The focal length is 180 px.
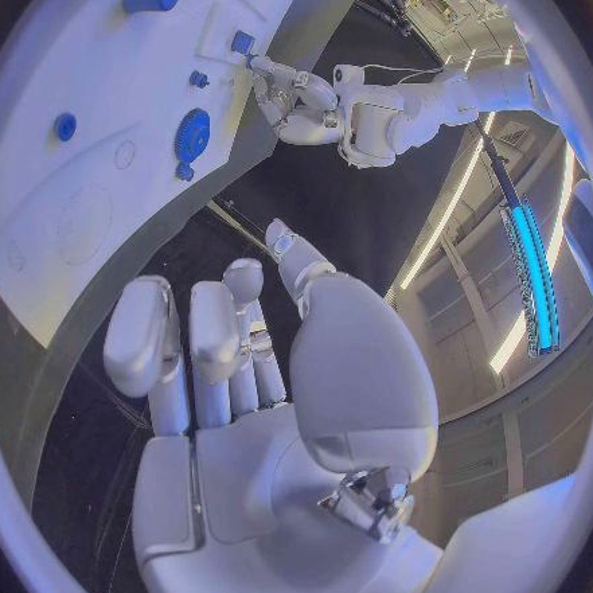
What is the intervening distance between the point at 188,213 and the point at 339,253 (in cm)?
102.9

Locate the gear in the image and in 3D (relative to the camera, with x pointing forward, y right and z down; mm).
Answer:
(191, 135), at (161, -124, -156)

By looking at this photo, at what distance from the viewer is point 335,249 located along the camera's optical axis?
1.177 metres

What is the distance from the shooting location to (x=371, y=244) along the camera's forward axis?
1.155 meters

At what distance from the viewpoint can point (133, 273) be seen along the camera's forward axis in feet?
0.651

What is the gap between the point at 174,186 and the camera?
20.3 centimetres

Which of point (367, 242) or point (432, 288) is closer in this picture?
point (367, 242)

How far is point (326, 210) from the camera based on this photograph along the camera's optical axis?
1.050 m

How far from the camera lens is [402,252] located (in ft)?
3.872

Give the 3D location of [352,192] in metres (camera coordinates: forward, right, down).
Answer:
(0.994, 0.341, -0.497)

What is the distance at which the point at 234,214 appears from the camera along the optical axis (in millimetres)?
957

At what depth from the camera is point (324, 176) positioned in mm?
952

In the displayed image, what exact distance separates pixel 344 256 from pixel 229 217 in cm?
76.5

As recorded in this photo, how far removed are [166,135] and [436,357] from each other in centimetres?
300.3

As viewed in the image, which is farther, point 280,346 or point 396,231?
point 396,231

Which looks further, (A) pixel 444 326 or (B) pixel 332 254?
(A) pixel 444 326

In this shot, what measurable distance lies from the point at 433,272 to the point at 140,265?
3.076 m

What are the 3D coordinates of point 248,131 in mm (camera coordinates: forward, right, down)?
(338, -107, -302)
